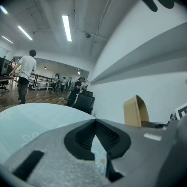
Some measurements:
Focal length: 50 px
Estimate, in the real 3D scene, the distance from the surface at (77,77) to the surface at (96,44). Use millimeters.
4249 mm
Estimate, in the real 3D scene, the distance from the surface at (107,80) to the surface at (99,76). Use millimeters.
319 mm
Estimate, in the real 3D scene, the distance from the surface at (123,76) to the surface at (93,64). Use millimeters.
2884 mm
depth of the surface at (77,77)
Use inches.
225.4 in
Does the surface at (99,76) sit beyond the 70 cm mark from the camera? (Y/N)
Y
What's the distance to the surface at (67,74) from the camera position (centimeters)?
544.1 cm
